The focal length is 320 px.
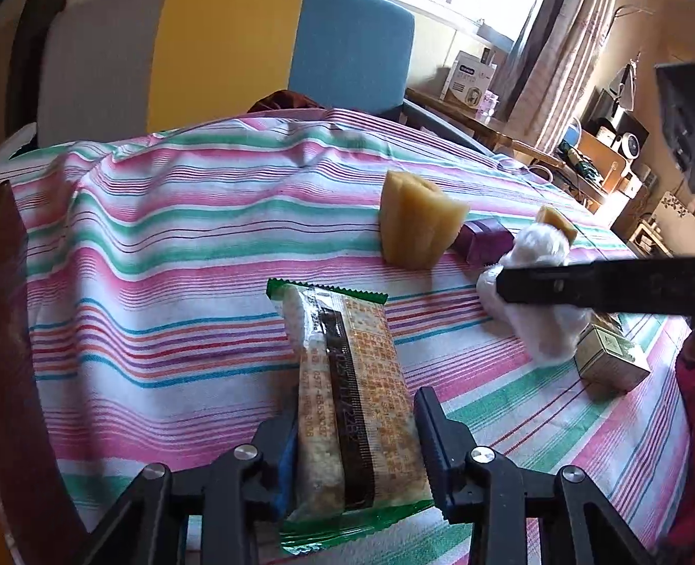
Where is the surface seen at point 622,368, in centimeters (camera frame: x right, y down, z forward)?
(20.9, 6.0, 16.3)

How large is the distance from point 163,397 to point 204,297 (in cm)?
6.0

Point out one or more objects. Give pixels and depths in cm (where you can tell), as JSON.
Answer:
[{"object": "green-edged cracker packet", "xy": [352, 391], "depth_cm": 9.9}, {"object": "colourful chair", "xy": [222, 55]}, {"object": "small box", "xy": [612, 358], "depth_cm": 16.2}, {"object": "striped tablecloth", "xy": [170, 270], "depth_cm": 16.1}]

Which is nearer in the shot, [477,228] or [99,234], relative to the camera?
[99,234]

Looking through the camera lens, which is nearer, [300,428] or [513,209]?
[300,428]

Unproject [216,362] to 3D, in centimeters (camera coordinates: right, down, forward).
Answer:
(-5.9, 3.5, 12.9)

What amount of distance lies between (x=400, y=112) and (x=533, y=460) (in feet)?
3.33

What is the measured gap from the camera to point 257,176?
26.3 cm

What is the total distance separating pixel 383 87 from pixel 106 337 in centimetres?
98.2

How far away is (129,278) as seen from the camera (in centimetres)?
15.3

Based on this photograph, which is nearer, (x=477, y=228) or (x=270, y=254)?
(x=270, y=254)

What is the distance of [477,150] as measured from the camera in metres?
0.67

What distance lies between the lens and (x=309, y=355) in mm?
106

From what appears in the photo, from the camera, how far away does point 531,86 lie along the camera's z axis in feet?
3.73

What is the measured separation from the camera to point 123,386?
9.9 centimetres

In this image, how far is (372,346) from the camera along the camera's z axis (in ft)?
0.38

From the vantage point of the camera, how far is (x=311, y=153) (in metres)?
0.31

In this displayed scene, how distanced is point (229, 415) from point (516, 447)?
0.461ft
